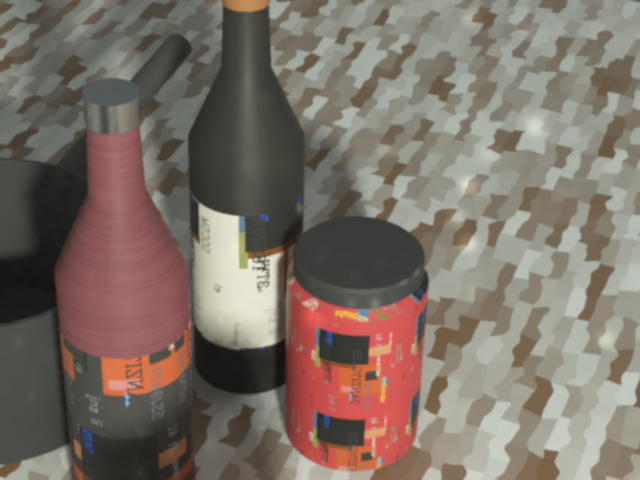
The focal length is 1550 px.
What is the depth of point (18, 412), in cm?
99.7
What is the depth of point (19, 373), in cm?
97.9
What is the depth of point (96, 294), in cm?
85.6
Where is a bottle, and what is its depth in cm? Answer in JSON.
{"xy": [124, 311], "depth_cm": 85.8}
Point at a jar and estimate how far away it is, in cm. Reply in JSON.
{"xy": [355, 342], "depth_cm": 95.1}
